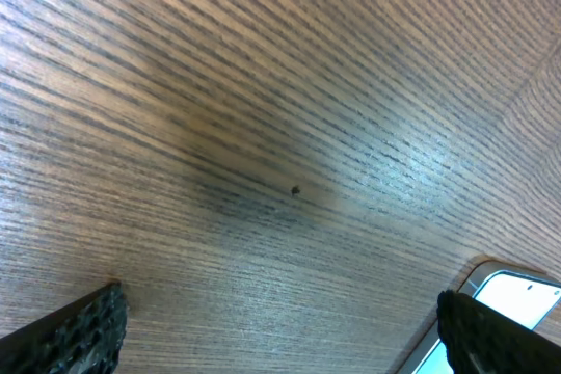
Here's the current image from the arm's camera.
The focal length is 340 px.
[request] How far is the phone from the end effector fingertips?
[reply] Close to 13.1 cm.
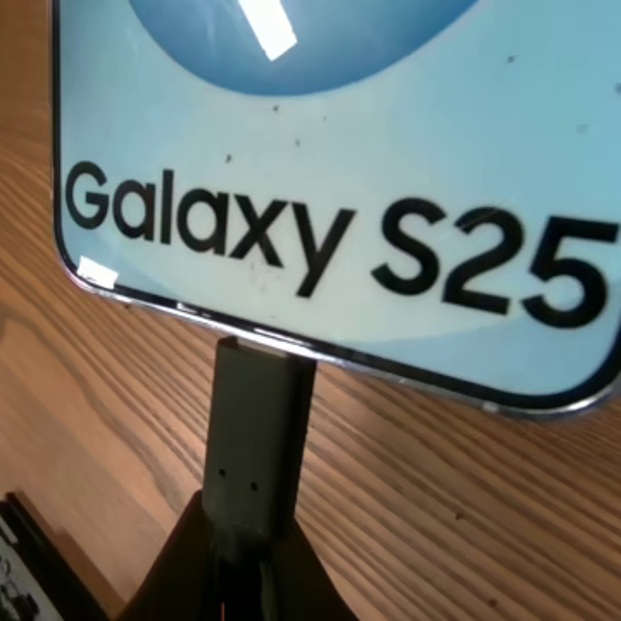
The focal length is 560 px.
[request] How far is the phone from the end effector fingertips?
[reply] Close to 6.4 cm.
